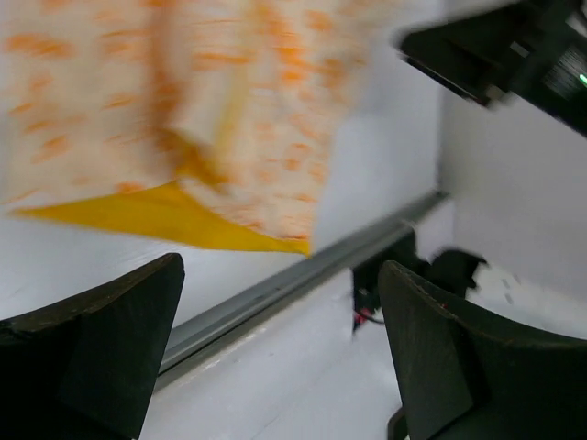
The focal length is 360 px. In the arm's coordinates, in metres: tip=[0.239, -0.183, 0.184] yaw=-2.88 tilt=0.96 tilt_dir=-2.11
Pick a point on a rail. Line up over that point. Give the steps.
Rail: at (303, 280)
Spot straight below the gripper: (115, 198)
Gap right in the picture ≈ 0.217 m
Gap up in the picture ≈ -0.139 m
Picture right, in the arm's axes = (cos(yaw), sin(yaw)) = (cos(-2.88), sin(-2.88)) = (-0.966, -0.259)
Picture up, in the arm's axes = (-sin(yaw), cos(yaw)) = (0.259, -0.966)
Move = gap right * picture right + gap up * picture up = 0.217 * (-0.966, -0.259) + (-0.139) * (0.259, -0.966) = (-0.246, 0.078) m
New position = tip + move = (0.239, -0.183) + (-0.246, 0.078) = (-0.007, -0.105) m
Distance to move = sqrt((-0.246)^2 + 0.078^2) = 0.258 m
Lined up already (within 0.02 m)? 0.258 >= 0.02, so no
